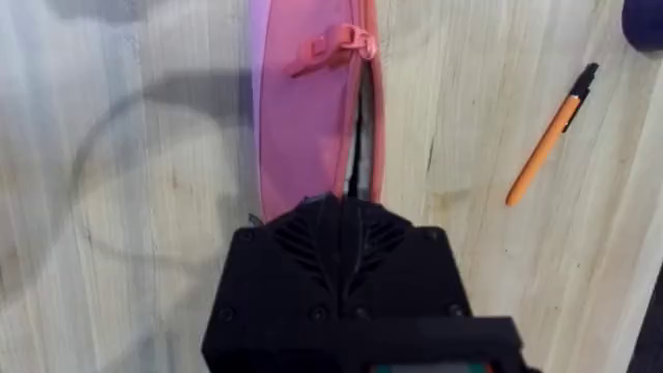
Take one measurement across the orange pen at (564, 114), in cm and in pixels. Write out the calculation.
Real size ~ 14.7 cm
Opposite edges: (510, 205), (596, 63)
Size in the image = sqrt((596 - 510)**2 + (205 - 63)**2) = 166 px
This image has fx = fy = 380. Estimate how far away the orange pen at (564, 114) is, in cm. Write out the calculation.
Distance from the camera = focal length * real size / size in the image = 380 * 14.7 / 166 = 33.7 cm
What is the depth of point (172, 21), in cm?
25.8
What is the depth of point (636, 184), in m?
0.40
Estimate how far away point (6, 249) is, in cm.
27.6
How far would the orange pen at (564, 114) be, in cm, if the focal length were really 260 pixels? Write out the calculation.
Distance from the camera = focal length * real size / size in the image = 260 * 14.7 / 166 = 23.0 cm
